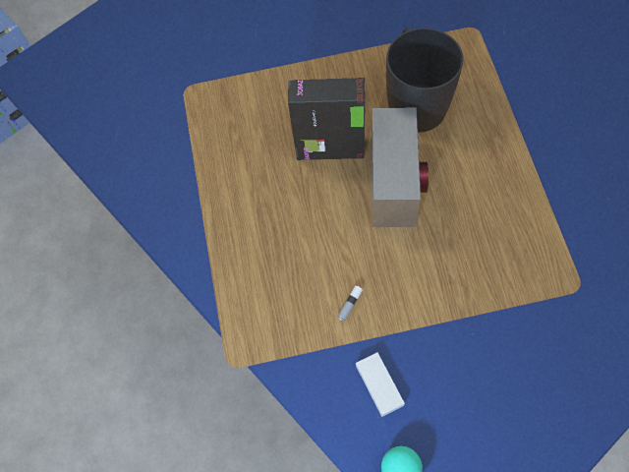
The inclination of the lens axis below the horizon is 66°.
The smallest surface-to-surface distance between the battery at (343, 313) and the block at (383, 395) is 52 mm.
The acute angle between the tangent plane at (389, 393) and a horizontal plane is 0°.
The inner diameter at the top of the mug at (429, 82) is 89 mm.
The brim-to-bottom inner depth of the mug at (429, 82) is 102 mm.
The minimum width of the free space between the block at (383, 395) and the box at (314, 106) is 263 mm.
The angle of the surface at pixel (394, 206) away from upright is 0°.
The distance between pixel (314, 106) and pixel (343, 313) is 243 mm.
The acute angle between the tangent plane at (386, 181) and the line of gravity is 90°.
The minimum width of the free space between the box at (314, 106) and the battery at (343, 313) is 180 mm.
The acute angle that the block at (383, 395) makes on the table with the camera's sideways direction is 65°.
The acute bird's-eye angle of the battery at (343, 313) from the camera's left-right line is 60°.
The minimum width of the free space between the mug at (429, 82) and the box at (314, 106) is 41 mm.
